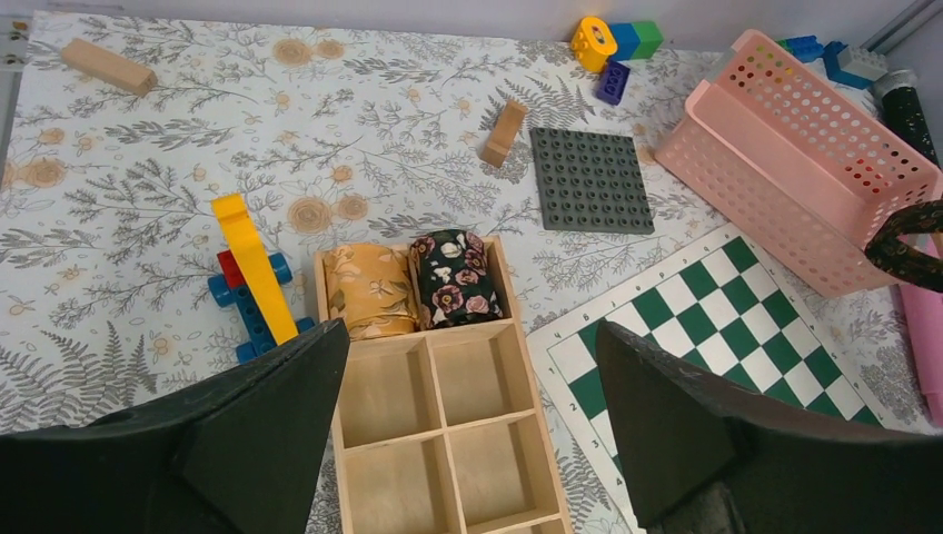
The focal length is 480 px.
- The wooden box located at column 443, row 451 right of the gripper? Return a boolean.
- false
- what's the forward distance to the wooden box from the fingertips along the approach axis
- around 47 mm
